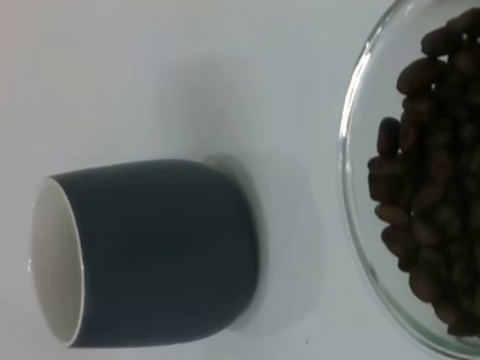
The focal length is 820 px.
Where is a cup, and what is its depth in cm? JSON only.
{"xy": [144, 246], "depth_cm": 36.9}
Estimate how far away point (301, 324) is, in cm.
39.4
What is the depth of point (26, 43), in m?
0.690
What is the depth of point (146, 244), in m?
0.370
